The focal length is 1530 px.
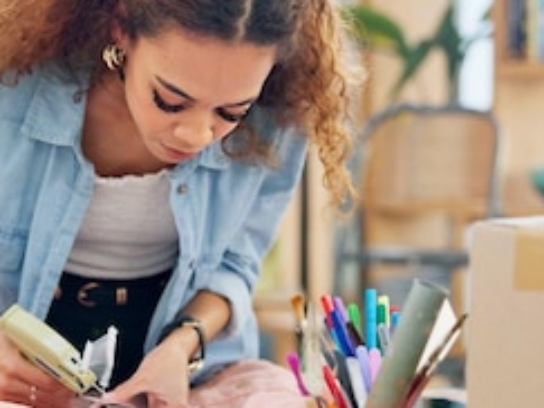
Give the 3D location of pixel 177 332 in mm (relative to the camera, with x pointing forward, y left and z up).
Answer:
(1708, 105, -144)

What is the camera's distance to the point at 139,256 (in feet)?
6.06

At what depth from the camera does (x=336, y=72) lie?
1.81 metres

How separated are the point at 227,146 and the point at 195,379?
28 cm

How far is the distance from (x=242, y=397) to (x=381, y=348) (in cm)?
34

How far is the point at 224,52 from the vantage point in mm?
1563

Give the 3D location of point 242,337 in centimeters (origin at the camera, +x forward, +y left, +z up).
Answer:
(185, 3, -16)

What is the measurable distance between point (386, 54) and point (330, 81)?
2899 mm

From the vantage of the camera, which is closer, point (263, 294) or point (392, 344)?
point (392, 344)

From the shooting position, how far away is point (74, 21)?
1757 millimetres

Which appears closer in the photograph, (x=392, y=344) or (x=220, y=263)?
(x=392, y=344)

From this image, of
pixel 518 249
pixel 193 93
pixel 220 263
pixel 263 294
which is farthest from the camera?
pixel 263 294

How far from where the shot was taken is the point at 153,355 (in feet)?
5.33

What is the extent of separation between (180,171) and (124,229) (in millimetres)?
107

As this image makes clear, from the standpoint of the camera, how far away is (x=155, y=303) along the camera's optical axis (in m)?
1.85

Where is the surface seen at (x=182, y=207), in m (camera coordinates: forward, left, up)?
(1.78, 0.10, 0.00)

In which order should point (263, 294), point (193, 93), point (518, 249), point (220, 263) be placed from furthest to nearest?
point (263, 294), point (220, 263), point (193, 93), point (518, 249)

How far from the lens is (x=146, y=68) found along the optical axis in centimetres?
161

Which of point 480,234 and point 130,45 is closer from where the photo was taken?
point 480,234

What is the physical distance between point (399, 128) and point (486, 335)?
11.0 feet

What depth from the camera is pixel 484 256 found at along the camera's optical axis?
1106 mm

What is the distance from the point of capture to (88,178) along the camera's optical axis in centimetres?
177

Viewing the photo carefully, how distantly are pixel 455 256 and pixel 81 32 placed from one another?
247 centimetres
